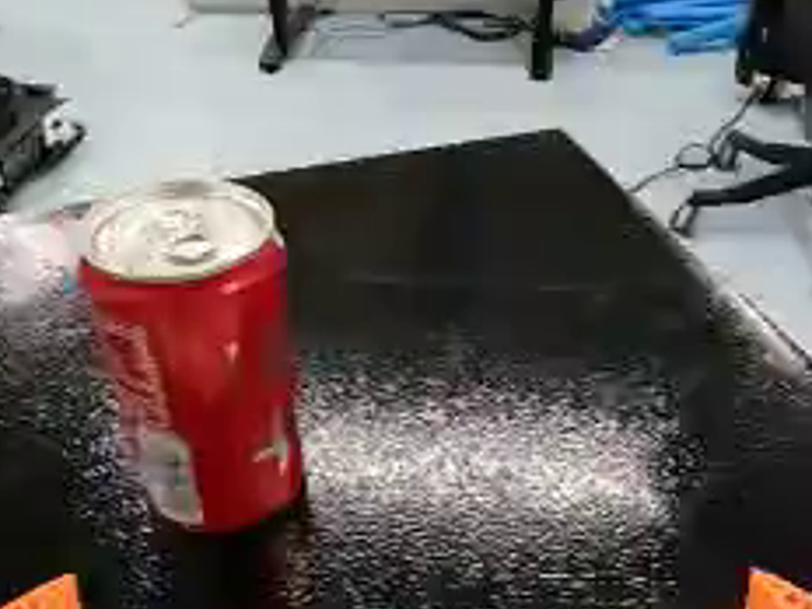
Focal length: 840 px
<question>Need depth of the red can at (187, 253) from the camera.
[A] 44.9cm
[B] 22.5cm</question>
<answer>[B] 22.5cm</answer>
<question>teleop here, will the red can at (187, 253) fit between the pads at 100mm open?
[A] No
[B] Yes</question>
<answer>[B] Yes</answer>
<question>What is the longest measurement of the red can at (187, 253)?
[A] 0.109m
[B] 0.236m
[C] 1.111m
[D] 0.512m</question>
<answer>[A] 0.109m</answer>
